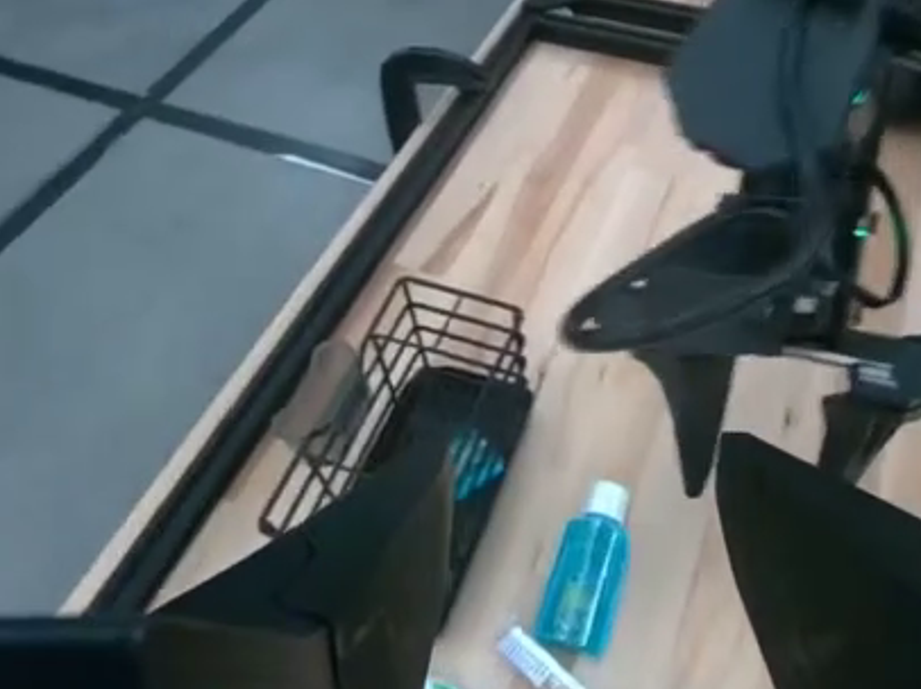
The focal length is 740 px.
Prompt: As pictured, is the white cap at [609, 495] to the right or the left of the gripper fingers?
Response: right

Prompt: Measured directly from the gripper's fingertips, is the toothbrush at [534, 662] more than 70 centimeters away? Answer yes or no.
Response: no

